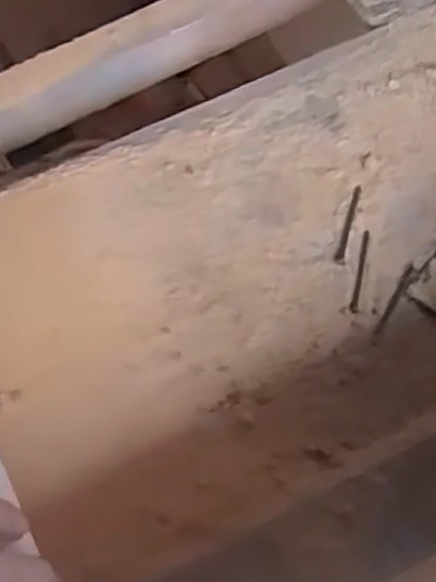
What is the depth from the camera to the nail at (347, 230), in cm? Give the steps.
Edge pixels: (357, 185), (337, 264)
Actual span across the line of sight ≈ 4.5 cm
Span in the image = √((357 − 337)² + (264 − 185)²) = 81 px
Focal length ≈ 820 px
Depth = focal length × actual span / span in the image = 820 × 4.5 / 81 = 45.6 cm
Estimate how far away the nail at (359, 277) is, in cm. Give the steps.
Edge pixels: (366, 230), (352, 314)
Actual span across the line of sight ≈ 4.6 cm
Span in the image = √((366 − 352)² + (314 − 230)²) = 85 px
Depth = focal length × actual span / span in the image = 820 × 4.6 / 85 = 44.4 cm
